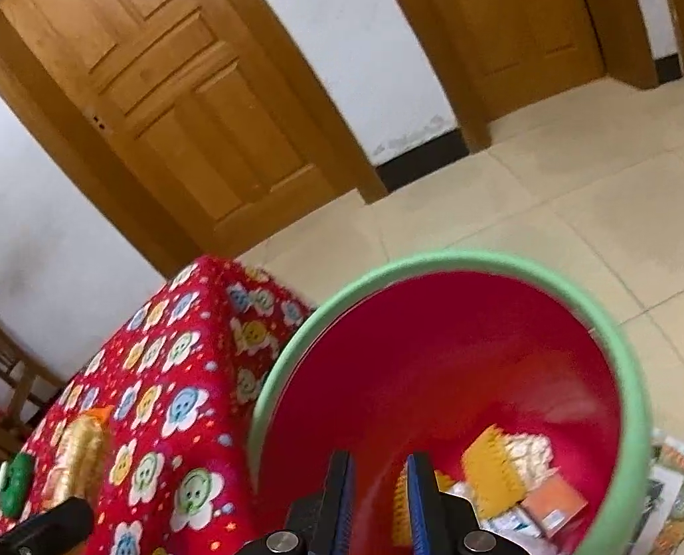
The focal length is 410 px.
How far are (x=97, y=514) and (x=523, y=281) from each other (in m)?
0.33

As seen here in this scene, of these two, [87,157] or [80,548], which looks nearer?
[80,548]

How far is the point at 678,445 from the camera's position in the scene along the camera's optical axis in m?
0.27

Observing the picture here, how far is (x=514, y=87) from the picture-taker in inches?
60.61

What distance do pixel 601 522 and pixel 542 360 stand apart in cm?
17.4

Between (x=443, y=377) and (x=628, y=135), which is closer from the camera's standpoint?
(x=443, y=377)

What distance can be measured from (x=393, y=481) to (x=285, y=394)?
149 mm

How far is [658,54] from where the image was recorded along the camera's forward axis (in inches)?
46.84

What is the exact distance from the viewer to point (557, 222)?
1.00m

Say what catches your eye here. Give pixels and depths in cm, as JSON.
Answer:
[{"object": "green-rimmed red bin", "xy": [633, 394], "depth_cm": 13.0}]

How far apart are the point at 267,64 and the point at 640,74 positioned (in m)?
1.54

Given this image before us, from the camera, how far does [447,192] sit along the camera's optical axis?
54.16 inches

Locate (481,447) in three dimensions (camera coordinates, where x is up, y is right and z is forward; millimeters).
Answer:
(-159, 132, 351)

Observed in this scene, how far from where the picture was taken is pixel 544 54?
1.45 m

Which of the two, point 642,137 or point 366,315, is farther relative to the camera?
point 642,137

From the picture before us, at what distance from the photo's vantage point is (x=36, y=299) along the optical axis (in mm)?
1647

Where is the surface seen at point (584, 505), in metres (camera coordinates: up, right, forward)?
(-0.181, 0.200, 0.255)

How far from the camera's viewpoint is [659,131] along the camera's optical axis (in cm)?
105.3
